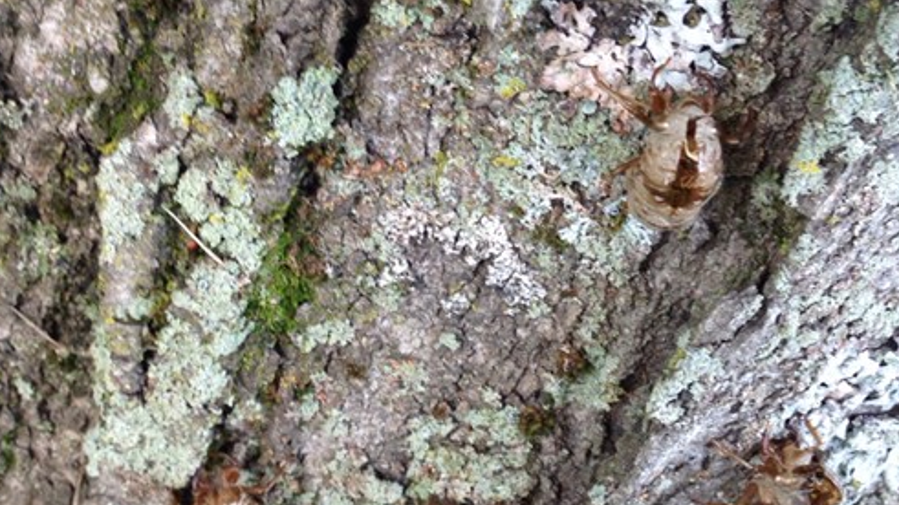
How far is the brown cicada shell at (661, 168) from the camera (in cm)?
26.3
